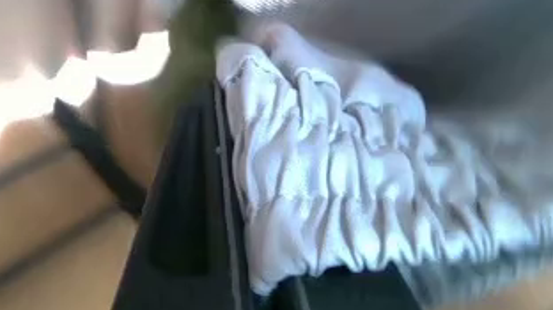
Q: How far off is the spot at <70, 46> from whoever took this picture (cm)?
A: 102.0cm
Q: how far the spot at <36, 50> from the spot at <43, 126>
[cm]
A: 14.1cm
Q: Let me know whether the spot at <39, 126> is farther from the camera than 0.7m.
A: yes
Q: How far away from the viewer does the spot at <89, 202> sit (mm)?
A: 944mm
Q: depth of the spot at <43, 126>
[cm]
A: 102.1cm
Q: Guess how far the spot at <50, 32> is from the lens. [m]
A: 0.970m
